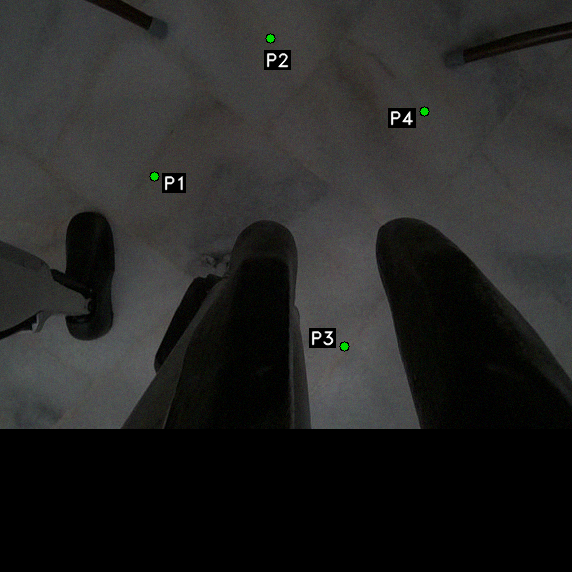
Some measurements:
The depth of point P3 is 0.64 meters.
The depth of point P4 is 0.63 meters.
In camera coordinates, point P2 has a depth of 0.61 meters.
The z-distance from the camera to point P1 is 0.62 meters.
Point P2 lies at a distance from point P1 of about 0.28 meters.
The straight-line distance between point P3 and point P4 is 0.40 meters.
